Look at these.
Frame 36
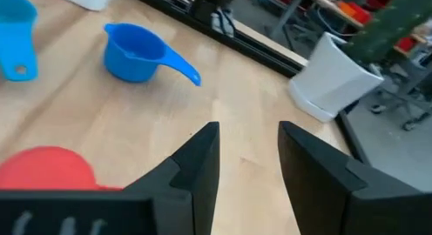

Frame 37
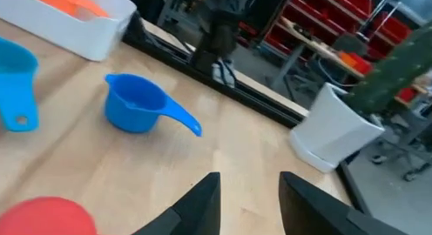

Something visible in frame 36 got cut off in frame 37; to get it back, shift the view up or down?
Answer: down
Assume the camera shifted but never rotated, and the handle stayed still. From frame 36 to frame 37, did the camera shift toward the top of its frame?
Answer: yes
